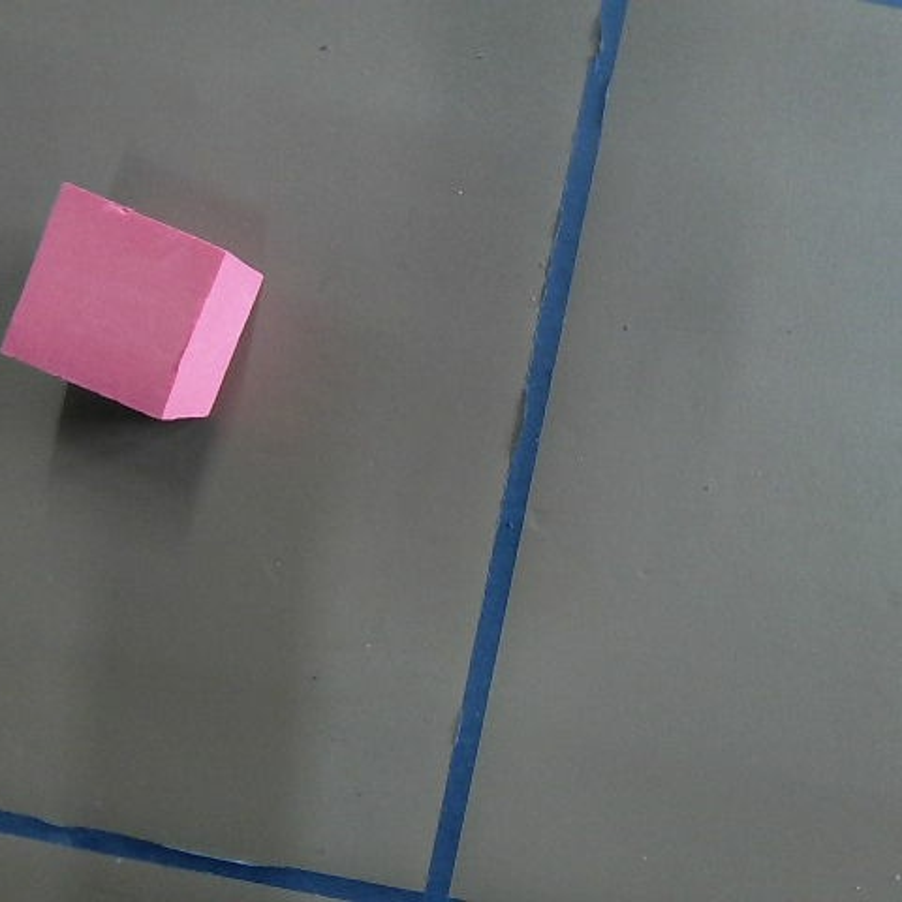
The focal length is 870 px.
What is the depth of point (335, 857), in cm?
36.3
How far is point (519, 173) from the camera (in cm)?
34.3
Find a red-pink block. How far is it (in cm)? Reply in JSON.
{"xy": [134, 309], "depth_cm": 29.0}
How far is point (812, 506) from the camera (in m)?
0.350
